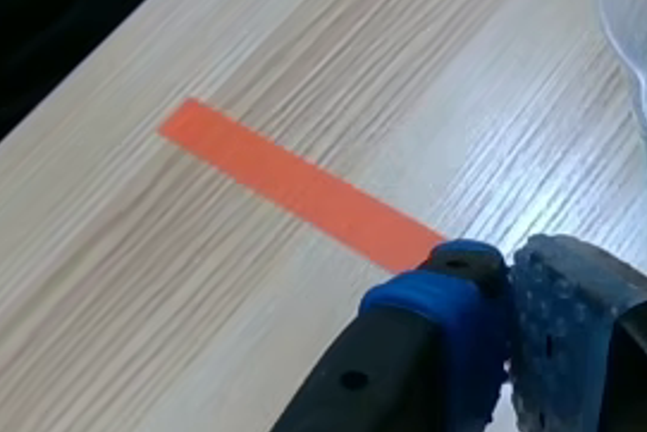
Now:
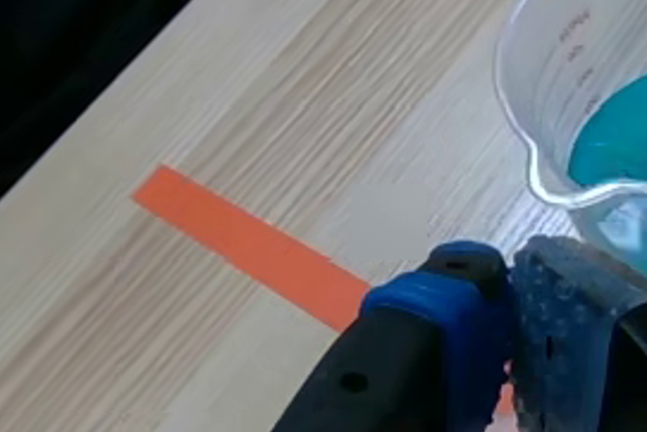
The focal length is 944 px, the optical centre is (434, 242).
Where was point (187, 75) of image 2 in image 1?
[214, 8]
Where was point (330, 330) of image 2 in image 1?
[375, 271]
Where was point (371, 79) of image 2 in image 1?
[413, 20]
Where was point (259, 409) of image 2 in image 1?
[306, 348]
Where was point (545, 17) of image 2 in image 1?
out of view
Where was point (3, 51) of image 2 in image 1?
out of view
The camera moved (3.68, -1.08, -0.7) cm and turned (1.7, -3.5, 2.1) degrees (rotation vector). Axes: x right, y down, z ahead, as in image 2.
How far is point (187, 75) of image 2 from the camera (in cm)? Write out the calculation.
Same point in image 1: (214, 8)
Lens distortion: small
Corrected for the turn = (214, 8) rotated by (-1.7, 3.5, -2.1) degrees = (268, 47)
Shift in x = 268 - 187 = 81 px
Pixels from centre = 268 - 434 = -166 px
Depth = (focal length · move right - pixels from centre · move ahead) / shift = (944 · 3.68 - (-166) · (-0.7)) / 81 = (3473.92 - 116.2) / 81 = 3357.72 / 81 = 41.5 cm
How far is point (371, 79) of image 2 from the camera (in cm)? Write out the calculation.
Same point in image 1: (413, 20)
Lens distortion: small
Corrected for the turn = (413, 20) rotated by (-1.7, 3.5, -2.1) degrees = (463, 49)
Shift in x = 463 - 371 = 92 px
Pixels from centre = 463 - 434 = 29 px
Depth = (focal length · move right - pixels from centre · move ahead) / shift = (944 · 3.68 - 29 · (-0.7)) / 92 = (3473.92 - (-20.3)) / 92 = 3494.22 / 92 = 38.0 cm
